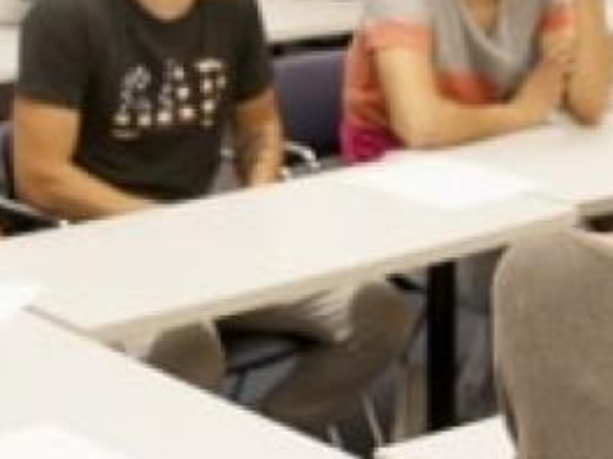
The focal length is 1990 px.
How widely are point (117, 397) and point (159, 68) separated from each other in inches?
53.1

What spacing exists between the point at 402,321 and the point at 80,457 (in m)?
1.57

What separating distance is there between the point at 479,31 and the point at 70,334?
1.51 meters

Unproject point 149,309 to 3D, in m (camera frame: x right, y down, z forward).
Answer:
(-0.21, 0.11, 2.74)

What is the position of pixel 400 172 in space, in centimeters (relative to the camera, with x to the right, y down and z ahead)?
(17, -10, 351)

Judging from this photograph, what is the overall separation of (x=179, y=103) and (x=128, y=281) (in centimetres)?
83

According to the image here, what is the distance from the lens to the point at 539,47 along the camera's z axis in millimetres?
3922

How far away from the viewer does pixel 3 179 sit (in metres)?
3.83

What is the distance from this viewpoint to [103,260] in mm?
2992

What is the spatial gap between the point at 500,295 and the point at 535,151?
6.97ft

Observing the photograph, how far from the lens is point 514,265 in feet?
5.22

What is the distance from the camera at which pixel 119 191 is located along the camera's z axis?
3.61 metres

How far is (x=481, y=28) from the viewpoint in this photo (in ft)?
12.7

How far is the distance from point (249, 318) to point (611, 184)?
26.6 inches

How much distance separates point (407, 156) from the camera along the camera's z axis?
3642 millimetres

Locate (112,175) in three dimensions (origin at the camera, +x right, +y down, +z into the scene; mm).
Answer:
(-354, -99, 3648)

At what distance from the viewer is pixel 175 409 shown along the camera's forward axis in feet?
7.56

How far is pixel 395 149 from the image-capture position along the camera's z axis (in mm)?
3841
